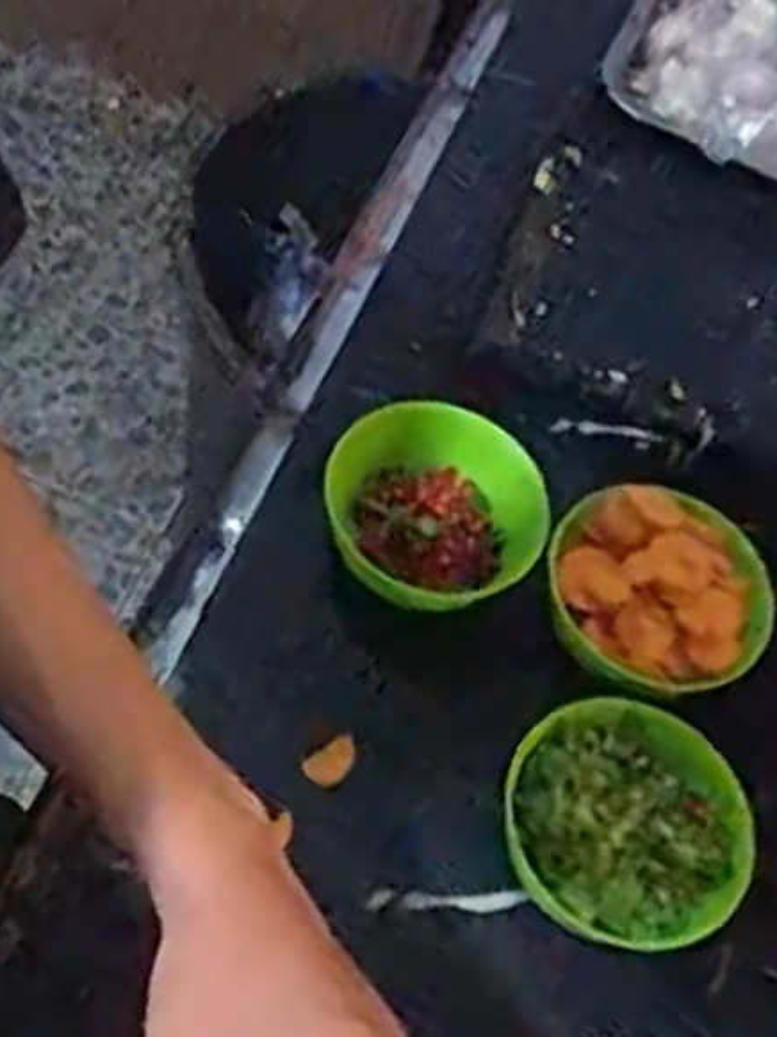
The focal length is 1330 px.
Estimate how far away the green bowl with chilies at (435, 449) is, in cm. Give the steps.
Edge pixels: (324, 506), (550, 506)
Actual span ≈ 11.6 cm
Span in pixels = 550 - 324 = 226 px
Distance from the camera = focal length × actual span / span in pixels = 1330 × 11.6 / 226 = 68.3 cm
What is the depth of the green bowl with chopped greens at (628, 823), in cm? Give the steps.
Edge pixels: (625, 697), (625, 951)
Actual span ≈ 11.6 cm
Span in pixels = 951 - 697 = 254 px
Distance from the camera = focal length × actual span / span in pixels = 1330 × 11.6 / 254 = 60.7 cm
